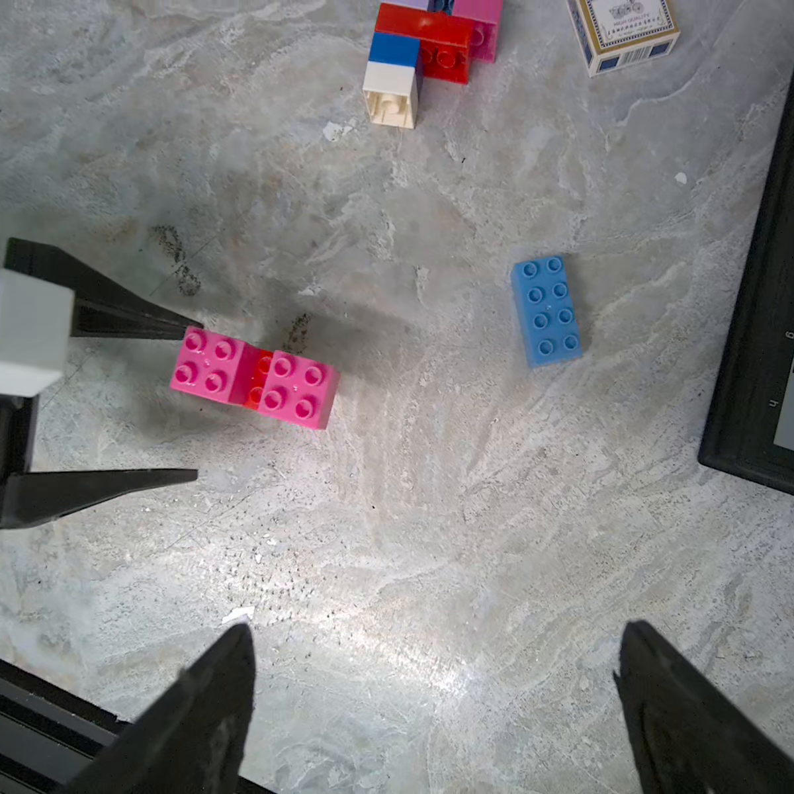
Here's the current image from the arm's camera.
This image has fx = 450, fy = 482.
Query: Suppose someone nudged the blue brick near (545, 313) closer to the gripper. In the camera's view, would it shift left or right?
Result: left
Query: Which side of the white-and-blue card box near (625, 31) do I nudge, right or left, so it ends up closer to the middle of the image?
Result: right
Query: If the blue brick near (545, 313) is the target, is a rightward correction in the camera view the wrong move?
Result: no
